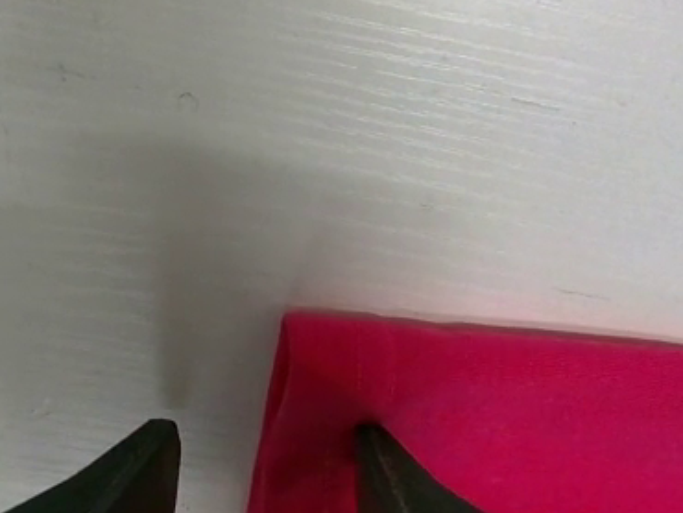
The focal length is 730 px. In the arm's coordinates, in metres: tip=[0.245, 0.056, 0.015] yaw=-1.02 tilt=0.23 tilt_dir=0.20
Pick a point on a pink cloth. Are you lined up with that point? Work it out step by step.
Pink cloth: at (600, 443)
Where the gripper would land: (262, 431)
Offset right in the picture ≈ 0.076 m
Offset up in the picture ≈ -0.012 m
Picture right, in the arm's axes = (cos(yaw), sin(yaw)) = (cos(-1.02), sin(-1.02)) = (0.523, -0.852)
Picture up, in the arm's axes = (-sin(yaw), cos(yaw)) = (0.852, 0.523)
Move = offset right * picture right + offset up * picture up = 0.076 * (0.523, -0.852) + (-0.012) * (0.852, 0.523) = (0.030, -0.071) m
Goal = tip + move = (0.245, 0.056) + (0.030, -0.071) = (0.275, -0.015) m
Length of the move = sqrt(0.030^2 + (-0.071)^2) = 0.077 m
Lined up (within 0.02 m)? 0.077 >= 0.02, so no
